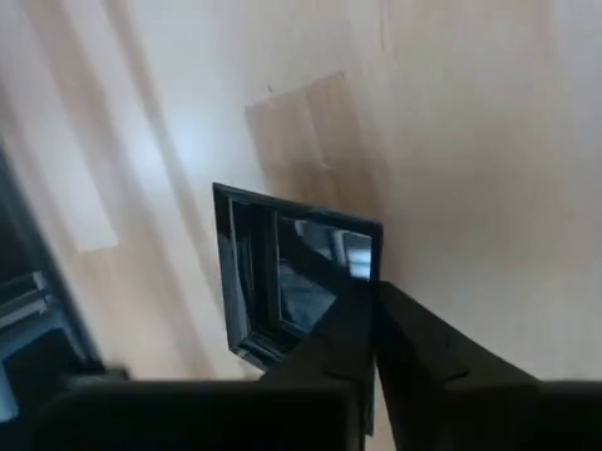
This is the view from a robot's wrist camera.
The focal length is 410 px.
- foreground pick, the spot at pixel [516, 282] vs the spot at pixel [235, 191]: The spot at pixel [516, 282].
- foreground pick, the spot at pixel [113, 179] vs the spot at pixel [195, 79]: The spot at pixel [195, 79].
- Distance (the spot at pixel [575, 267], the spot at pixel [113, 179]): 17 cm.
